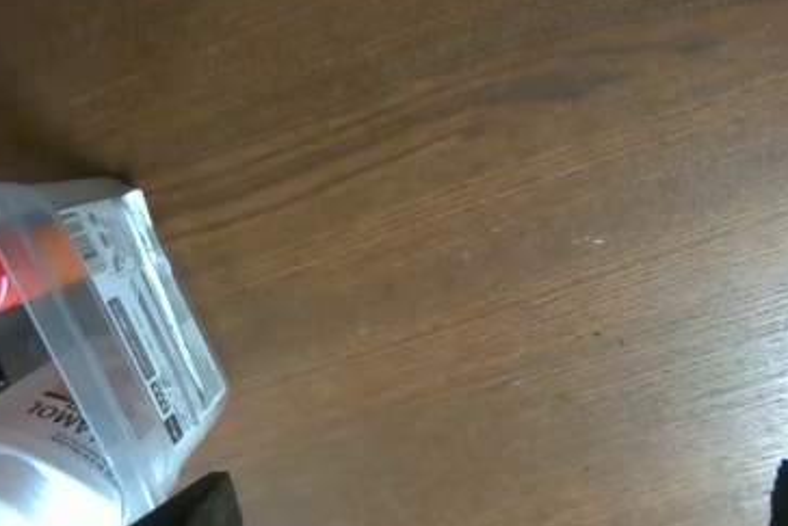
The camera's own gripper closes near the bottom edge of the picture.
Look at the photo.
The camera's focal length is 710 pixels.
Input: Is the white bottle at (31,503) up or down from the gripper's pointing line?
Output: Move the gripper down.
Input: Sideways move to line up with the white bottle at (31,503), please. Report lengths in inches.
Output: Roughly 5.3 in to the left.
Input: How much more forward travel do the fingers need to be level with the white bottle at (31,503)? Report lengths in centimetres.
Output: Roughly 8.5 cm.
